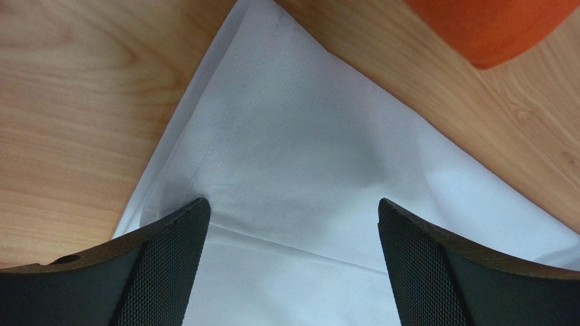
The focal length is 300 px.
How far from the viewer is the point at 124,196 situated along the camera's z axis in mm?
138

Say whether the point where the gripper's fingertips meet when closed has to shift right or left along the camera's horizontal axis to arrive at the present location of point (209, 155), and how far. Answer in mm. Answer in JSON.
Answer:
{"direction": "left", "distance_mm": 37}

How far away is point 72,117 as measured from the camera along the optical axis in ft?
0.364

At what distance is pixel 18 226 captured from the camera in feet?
0.434

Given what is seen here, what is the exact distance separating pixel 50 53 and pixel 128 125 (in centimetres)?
3.3

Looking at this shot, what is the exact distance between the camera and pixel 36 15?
90 mm

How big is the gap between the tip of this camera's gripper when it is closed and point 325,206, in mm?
28

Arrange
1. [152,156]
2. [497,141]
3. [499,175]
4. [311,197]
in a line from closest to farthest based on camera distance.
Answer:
[152,156]
[311,197]
[497,141]
[499,175]

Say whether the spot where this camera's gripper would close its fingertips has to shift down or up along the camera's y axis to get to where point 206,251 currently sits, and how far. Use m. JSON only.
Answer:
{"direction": "down", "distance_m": 0.030}

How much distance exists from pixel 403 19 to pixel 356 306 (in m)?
0.212

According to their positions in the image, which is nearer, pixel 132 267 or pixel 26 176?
pixel 132 267

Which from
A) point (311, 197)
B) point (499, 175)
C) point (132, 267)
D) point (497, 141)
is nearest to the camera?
point (132, 267)

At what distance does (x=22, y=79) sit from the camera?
9.9 centimetres

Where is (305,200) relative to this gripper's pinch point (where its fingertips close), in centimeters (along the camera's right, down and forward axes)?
(0.7, 0.0, 1.3)

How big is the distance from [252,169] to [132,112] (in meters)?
0.056

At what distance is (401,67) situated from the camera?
134mm

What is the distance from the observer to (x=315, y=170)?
0.151 metres

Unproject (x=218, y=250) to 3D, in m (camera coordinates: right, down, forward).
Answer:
(-0.044, 0.049, 0.170)

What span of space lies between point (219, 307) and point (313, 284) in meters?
0.067

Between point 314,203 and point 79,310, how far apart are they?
120 mm

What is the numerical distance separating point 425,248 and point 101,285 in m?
0.090

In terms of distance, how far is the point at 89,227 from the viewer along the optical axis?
143mm

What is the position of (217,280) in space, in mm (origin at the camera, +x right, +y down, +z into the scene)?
(-48, 72, 184)

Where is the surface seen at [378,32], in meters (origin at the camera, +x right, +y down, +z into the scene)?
(0.035, -0.055, 0.122)

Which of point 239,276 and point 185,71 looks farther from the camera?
point 239,276

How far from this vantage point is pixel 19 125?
0.353 ft
